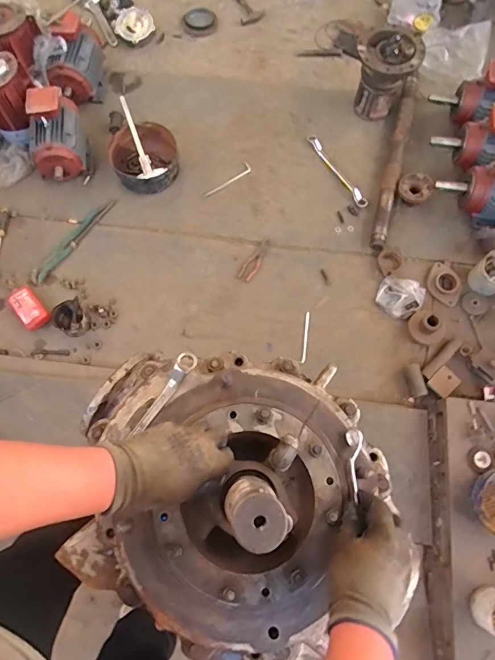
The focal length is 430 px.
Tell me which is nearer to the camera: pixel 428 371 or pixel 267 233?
pixel 428 371

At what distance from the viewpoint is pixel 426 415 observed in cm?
136.3

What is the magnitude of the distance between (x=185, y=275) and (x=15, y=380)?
0.640 meters

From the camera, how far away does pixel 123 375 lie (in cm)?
79.0

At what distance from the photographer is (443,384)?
1368mm

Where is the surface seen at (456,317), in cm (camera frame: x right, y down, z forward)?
(71.0, -4.2, 147.7)

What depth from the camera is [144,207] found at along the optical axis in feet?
5.266

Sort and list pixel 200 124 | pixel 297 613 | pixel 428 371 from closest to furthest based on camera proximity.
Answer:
pixel 297 613 < pixel 428 371 < pixel 200 124

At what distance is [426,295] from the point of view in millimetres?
1467

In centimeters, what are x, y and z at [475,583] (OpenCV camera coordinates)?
(60.6, 67.3, 115.2)

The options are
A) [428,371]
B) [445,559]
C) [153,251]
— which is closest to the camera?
[445,559]

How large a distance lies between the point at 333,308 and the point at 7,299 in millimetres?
1095

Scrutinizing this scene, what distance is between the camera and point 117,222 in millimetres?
1559

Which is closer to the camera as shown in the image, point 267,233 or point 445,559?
point 445,559

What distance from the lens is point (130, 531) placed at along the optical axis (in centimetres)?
57.5

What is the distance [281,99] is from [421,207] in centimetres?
78.4

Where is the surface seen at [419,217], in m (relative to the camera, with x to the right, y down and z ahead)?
(0.646, -0.423, 1.636)

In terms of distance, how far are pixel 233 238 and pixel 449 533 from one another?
3.760 ft

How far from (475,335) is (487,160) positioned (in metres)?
0.630

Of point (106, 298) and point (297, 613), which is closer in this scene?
point (297, 613)

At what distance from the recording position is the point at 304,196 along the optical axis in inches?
64.52

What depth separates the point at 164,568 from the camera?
55.2 cm

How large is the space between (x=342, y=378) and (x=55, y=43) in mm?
1636
